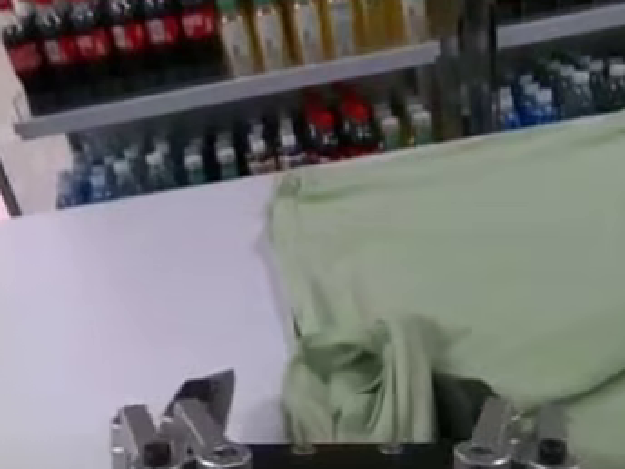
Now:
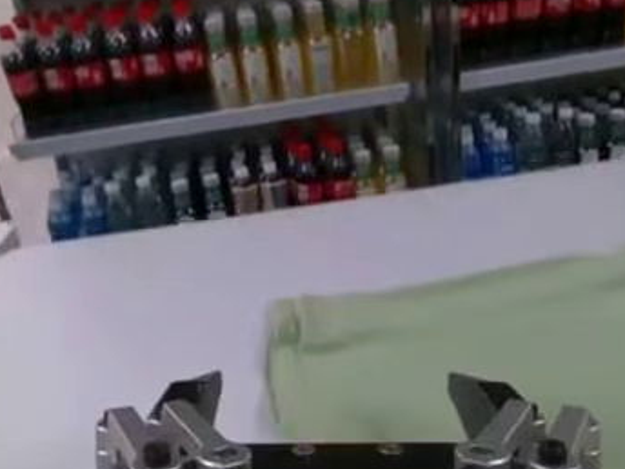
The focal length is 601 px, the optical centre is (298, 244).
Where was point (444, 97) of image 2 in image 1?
[479, 56]
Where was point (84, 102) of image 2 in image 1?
[88, 75]
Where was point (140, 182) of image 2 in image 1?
[152, 160]
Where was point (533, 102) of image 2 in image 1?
[580, 60]
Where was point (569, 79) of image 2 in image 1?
[621, 31]
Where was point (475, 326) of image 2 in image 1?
[514, 312]
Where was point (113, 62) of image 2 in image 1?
[116, 30]
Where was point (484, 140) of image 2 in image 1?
[525, 104]
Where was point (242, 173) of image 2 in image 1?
[259, 147]
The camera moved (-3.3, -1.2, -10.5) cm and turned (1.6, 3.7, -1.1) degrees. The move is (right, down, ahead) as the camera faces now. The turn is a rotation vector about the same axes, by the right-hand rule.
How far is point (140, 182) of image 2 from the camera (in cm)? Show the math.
Same point in image 1: (152, 160)
Lens distortion: small
With the camera's turn undone = (152, 160) rotated by (-1.6, -3.7, 1.1) degrees = (112, 173)
Parallax in x = 112 - 140 = -28 px
Pixels from centre = 112 - 298 = -186 px
Depth = (focal length * move right - pixels from centre * move ahead) / parallax = (601 * (-3.3) - (-186) * (-10.5)) / (-28) = (-1983.3 - 1953) / (-28) = -3936.3 / (-28) = 140.6 cm
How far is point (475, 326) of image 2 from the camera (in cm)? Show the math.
Same point in image 1: (514, 312)
Lens distortion: small
With the camera's turn undone = (514, 312) rotated by (-1.6, -3.7, 1.1) degrees = (470, 331)
Parallax in x = 470 - 475 = -5 px, too small to triangulate
Estimated depth: about 38.4 cm
